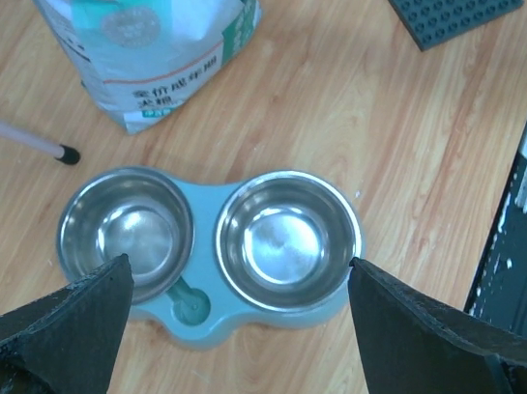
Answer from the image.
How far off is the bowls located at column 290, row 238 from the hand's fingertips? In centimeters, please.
28.0 centimetres.
